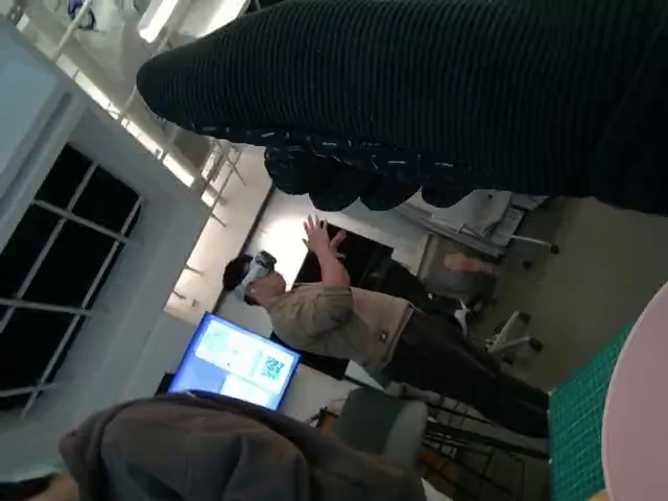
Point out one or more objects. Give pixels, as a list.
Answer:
- person (344, 314)

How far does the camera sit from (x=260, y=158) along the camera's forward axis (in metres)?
4.829

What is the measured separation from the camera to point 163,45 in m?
2.844

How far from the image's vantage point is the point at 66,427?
3216 millimetres

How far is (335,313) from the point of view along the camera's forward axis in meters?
1.569
